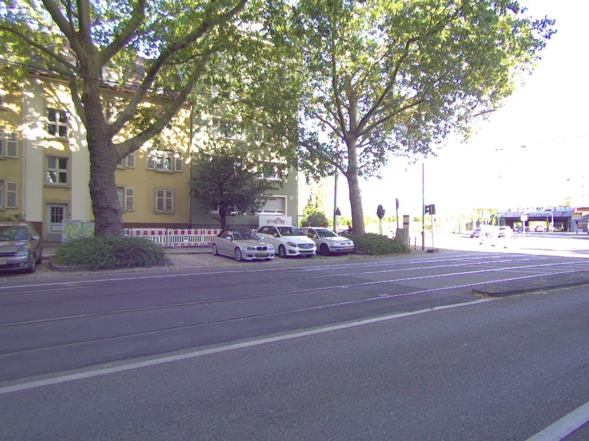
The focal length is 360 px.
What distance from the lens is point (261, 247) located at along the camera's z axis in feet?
52.1

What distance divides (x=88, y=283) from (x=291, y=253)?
1133 centimetres

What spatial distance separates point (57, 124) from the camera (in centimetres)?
2514

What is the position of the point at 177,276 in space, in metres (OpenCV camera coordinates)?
(-3.15, 1.45, 9.67)

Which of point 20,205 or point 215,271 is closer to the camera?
point 215,271

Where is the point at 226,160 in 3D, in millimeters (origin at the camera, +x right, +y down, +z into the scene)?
(-4638, -3943, 24755)

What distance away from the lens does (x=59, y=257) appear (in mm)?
12585

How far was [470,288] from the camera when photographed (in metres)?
7.96

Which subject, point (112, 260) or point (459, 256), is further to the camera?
point (459, 256)

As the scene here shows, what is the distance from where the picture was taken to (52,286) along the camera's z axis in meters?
7.84

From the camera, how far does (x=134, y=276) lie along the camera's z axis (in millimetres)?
9505

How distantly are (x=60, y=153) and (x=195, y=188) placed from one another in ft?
28.3

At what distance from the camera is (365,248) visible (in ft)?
65.4

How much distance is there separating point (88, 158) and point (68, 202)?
37.9 feet

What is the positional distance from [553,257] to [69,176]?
27.2 m

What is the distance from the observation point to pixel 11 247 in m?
10.7

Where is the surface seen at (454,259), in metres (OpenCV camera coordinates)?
(6.69, 1.55, 15.55)

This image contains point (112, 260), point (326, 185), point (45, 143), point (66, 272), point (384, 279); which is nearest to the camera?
point (384, 279)

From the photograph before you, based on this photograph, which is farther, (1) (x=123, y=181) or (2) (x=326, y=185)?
(2) (x=326, y=185)

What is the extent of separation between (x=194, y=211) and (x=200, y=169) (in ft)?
14.2

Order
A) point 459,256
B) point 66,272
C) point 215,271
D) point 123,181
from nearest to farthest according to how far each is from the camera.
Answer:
point 215,271, point 66,272, point 459,256, point 123,181

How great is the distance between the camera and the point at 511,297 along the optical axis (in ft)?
24.6

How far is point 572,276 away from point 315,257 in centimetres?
983
